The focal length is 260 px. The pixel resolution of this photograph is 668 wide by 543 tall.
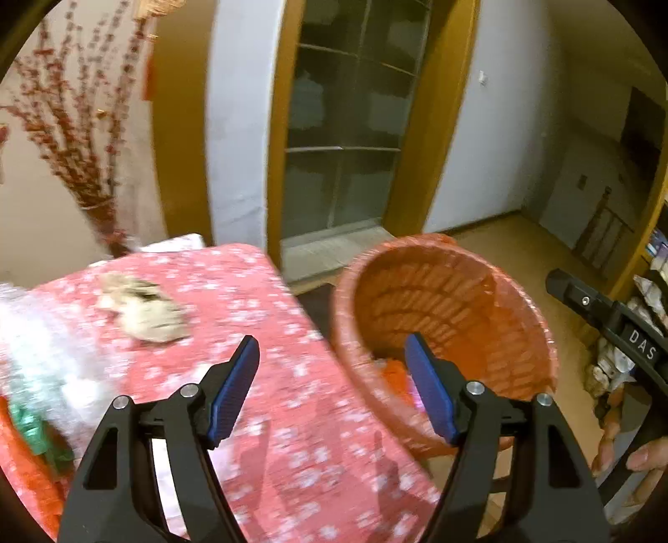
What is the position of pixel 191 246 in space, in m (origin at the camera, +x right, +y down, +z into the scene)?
(-0.379, -0.068, 0.614)

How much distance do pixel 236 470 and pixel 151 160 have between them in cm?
76.1

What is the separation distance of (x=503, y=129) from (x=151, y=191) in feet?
7.35

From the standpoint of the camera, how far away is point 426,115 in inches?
47.35

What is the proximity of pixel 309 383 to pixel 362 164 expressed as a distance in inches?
54.90

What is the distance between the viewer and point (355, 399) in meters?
0.18

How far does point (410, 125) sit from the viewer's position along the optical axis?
131.6cm

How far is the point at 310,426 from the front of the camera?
0.511 feet

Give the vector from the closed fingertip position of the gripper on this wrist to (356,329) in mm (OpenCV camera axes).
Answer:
(20, 14, 86)

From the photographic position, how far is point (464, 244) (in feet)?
6.05

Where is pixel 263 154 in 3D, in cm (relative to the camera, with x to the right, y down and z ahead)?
(-22.3, -37.6, 74.8)

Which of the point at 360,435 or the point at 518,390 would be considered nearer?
the point at 360,435

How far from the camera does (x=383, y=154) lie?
1411 millimetres

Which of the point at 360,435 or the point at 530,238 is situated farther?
the point at 530,238

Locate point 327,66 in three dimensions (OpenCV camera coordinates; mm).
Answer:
(-27, -919, 886)

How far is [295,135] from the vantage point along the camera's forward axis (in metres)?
1.06

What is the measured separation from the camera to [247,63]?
521mm

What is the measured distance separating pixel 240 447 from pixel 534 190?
432.2 cm

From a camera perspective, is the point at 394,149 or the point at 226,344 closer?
the point at 226,344

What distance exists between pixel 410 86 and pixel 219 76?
44.96 inches

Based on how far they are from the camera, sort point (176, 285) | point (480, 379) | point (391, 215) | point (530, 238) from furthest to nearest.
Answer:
1. point (530, 238)
2. point (391, 215)
3. point (480, 379)
4. point (176, 285)

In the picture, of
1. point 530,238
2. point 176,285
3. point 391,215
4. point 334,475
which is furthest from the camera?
point 530,238

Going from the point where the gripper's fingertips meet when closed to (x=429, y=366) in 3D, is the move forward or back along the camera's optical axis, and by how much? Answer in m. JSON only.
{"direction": "back", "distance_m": 0.043}

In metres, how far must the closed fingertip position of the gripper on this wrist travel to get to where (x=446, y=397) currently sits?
0.07

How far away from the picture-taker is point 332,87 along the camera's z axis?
975mm

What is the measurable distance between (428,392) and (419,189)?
1.53 m

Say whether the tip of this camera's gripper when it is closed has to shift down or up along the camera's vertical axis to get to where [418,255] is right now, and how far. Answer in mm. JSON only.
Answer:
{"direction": "up", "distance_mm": 58}
